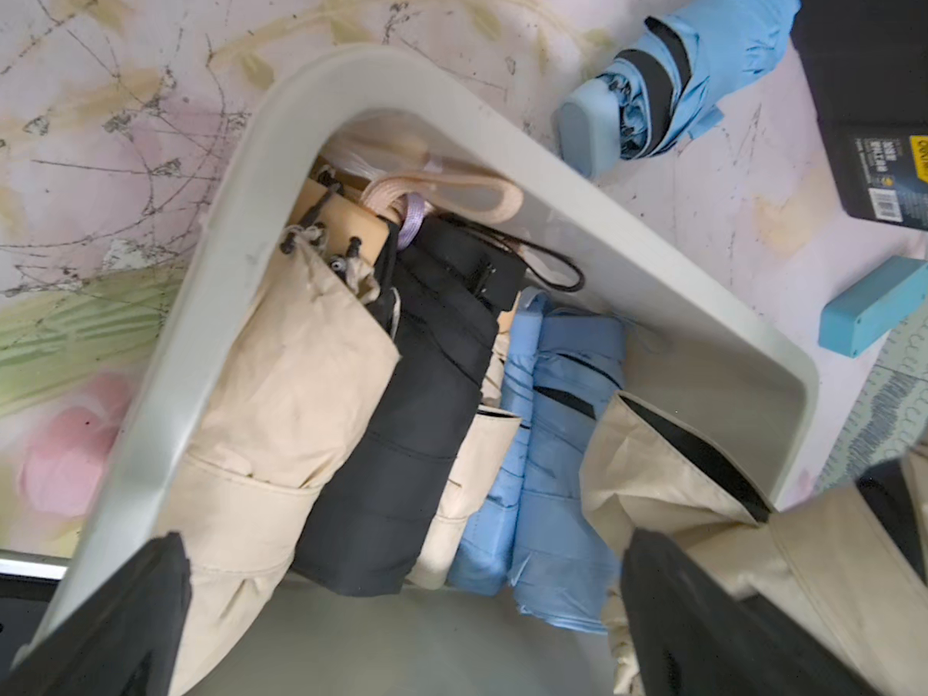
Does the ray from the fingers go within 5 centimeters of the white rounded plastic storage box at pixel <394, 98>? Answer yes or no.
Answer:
No
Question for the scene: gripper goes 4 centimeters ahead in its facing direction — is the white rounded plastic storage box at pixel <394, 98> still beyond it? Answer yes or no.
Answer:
Yes
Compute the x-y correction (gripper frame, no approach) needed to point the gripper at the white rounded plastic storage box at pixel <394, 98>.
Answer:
0.3 centimeters left, then 6.8 centimeters up
